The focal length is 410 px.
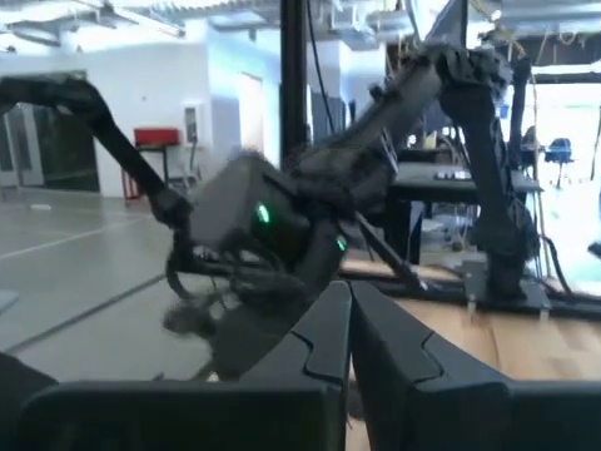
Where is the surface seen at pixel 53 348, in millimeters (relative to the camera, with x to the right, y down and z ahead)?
(-1398, 699, 2333)

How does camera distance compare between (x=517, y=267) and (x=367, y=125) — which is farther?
(x=517, y=267)

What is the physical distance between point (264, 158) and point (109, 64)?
6.028m

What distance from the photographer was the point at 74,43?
5.424 metres

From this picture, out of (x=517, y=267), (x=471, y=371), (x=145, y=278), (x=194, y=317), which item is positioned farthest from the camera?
(x=145, y=278)

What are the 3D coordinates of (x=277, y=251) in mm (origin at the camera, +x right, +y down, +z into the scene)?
(-17, 19, 304)

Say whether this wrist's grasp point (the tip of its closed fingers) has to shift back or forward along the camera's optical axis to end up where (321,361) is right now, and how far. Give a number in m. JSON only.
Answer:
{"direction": "back", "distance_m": 0.046}

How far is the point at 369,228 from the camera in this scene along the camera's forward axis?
27.09 inches

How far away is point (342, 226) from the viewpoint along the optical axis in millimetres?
345

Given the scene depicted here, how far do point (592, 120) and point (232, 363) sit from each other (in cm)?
545.6

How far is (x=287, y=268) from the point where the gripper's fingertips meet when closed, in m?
0.213

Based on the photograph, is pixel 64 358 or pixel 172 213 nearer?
pixel 172 213

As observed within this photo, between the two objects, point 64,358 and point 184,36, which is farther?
point 184,36

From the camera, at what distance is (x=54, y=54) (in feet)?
17.872

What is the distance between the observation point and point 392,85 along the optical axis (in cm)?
40.2

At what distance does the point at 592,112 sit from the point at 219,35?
14.828 feet

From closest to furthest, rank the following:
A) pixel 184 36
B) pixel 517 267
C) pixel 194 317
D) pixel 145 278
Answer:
1. pixel 194 317
2. pixel 517 267
3. pixel 145 278
4. pixel 184 36

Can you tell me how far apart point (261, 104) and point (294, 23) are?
5263mm

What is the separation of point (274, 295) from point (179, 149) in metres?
5.326

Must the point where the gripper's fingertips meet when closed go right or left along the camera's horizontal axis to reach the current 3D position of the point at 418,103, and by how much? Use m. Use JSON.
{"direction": "right", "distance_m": 0.103}

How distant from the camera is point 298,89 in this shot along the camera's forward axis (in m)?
0.676

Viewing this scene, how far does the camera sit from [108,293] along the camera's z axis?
10.011 feet

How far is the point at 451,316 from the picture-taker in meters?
0.624

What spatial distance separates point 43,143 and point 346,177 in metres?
6.481

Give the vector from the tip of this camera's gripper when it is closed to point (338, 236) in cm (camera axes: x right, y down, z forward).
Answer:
(1.7, -1.0, 22.9)

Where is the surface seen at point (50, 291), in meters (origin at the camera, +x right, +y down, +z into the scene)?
(-1.874, 0.495, 3.102)

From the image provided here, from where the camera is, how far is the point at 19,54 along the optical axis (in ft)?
17.652
